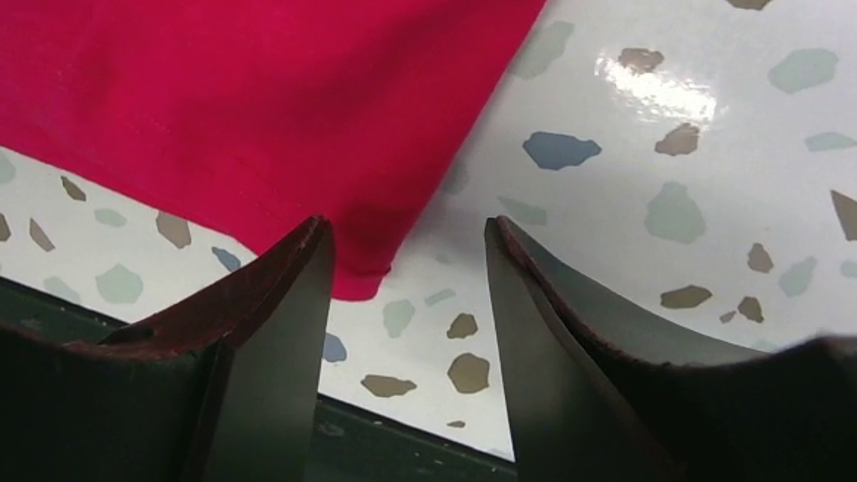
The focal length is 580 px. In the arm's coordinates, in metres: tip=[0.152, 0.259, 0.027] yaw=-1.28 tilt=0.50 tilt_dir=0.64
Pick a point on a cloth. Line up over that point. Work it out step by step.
Cloth: pixel (247, 13)
Going straight down, the gripper lands at: (416, 208)
Error right in the image ≈ -0.038 m
Error up in the image ≈ 0.054 m
Image right, in the arm's axes = (cos(yaw), sin(yaw)) = (cos(-1.28), sin(-1.28)) = (0.287, -0.958)
Image up, in the arm's axes = (-sin(yaw), cos(yaw)) = (0.958, 0.287)
Move = error right × image right + error up × image up = -0.038 × (0.287, -0.958) + 0.054 × (0.958, 0.287) = (0.041, 0.052) m
Goal = tip + move = (0.152, 0.259) + (0.041, 0.052) = (0.193, 0.311) m
Length of the move = √(0.041² + 0.052²) = 0.066 m
Lined up before the move (within 0.02 m)? 0.066 ≥ 0.02, so no
